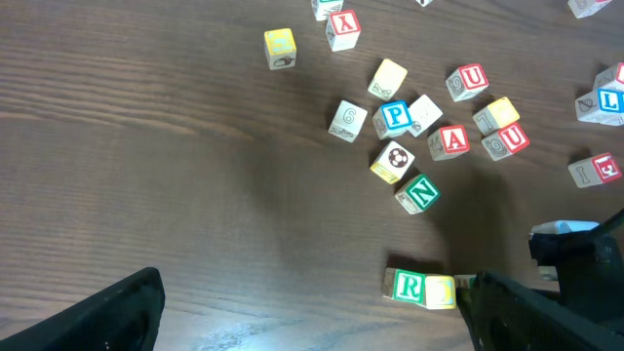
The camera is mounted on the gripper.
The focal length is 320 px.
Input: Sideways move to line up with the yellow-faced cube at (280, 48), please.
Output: 0.036 m to the left
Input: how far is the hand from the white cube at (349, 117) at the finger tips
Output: 0.257 m
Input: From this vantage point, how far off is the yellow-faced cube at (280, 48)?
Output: 0.340 m
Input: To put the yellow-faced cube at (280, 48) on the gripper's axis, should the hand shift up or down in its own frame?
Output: up
